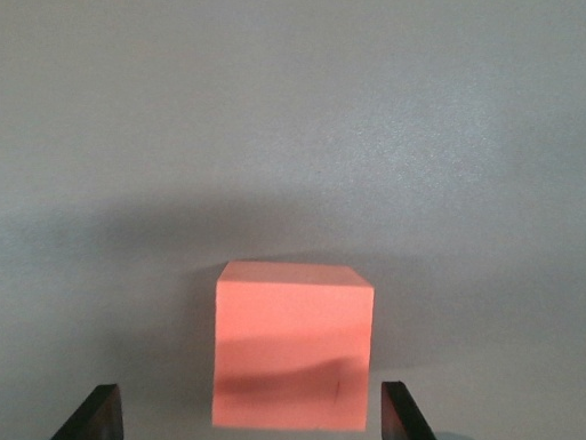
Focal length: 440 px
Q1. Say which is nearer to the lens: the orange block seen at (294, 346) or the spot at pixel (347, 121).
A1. The orange block seen at (294, 346)

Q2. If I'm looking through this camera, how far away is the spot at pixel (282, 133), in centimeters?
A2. 22.8 cm

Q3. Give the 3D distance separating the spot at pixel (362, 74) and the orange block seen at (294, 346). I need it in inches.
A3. 5.5 in

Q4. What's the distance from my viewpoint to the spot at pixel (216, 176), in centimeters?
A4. 22.9 cm

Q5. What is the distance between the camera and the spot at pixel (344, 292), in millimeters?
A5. 175 mm

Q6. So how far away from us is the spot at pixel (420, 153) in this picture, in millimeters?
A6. 230 mm

